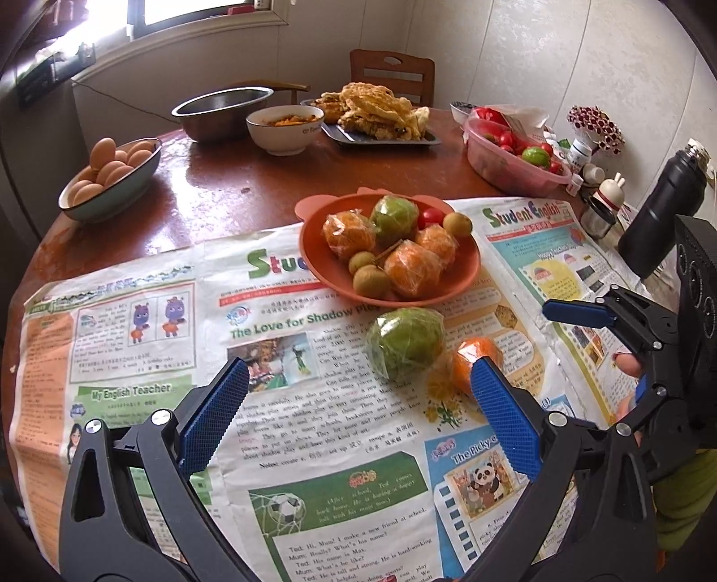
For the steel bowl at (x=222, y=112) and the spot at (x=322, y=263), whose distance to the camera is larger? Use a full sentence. Looking at the steel bowl at (x=222, y=112) and the spot at (x=322, y=263), the one further back is the steel bowl at (x=222, y=112).
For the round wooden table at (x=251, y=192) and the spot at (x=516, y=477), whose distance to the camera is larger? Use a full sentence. Looking at the round wooden table at (x=251, y=192) and the spot at (x=516, y=477), the one further back is the round wooden table at (x=251, y=192).
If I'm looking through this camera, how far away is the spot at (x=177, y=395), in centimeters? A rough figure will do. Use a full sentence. In camera coordinates, the spot at (x=177, y=395) has a depth of 15 centimeters.
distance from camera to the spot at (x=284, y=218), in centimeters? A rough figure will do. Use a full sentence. The camera is separated from the spot at (x=284, y=218) by 27 centimeters.
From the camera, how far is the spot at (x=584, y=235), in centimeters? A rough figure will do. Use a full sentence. In this image, the depth of the spot at (x=584, y=235) is roughly 35 centimeters.
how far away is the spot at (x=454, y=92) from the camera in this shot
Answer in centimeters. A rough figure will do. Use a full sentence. The z-distance from the camera to the spot at (x=454, y=92) is 93 centimeters.
